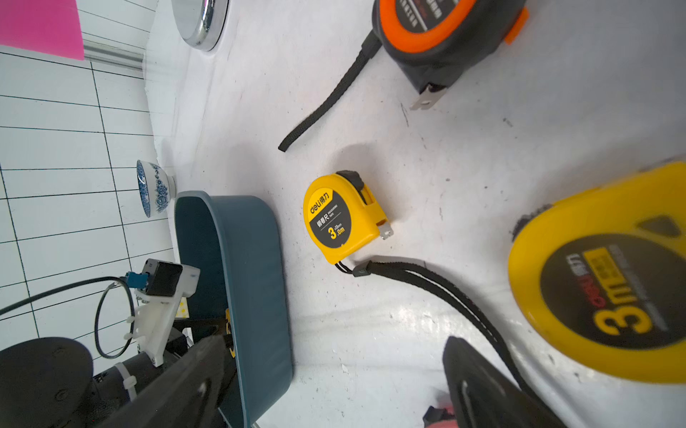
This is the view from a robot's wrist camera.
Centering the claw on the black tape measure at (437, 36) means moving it 39 mm right and 104 mm up.
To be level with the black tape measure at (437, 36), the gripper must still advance 49 mm.
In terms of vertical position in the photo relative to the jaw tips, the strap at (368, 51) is further up.
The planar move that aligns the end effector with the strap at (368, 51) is 20 mm right and 106 mm up.
